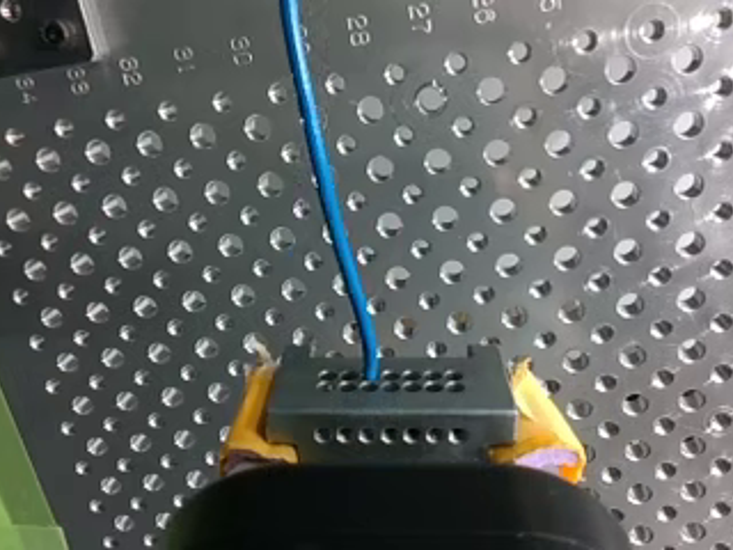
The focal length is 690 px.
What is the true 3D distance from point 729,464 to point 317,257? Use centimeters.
They're about 17.6 centimeters apart.
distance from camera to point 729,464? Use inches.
I'd estimate 10.3 inches.
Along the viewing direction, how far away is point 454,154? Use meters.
Close to 0.234 meters.
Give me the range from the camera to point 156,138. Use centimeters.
I'd say 24.8 centimeters.
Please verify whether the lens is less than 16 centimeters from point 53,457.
nope
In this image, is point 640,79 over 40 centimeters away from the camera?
nope
